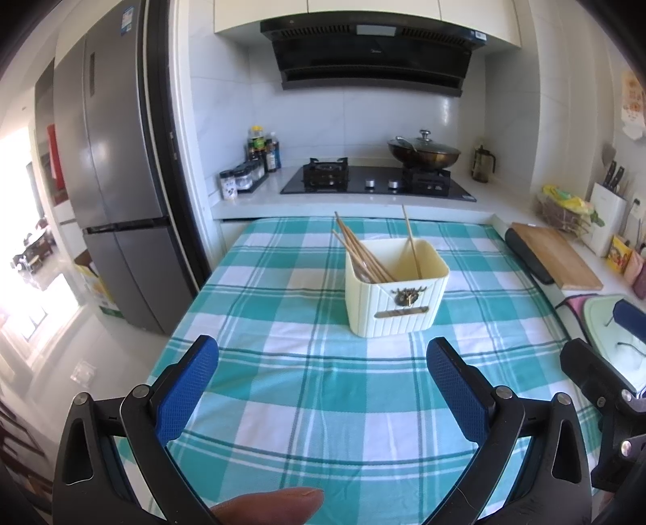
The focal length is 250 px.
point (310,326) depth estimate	45 cm
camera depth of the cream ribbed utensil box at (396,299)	37 cm
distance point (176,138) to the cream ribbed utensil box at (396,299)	79 cm
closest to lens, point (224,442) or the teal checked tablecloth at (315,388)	point (224,442)
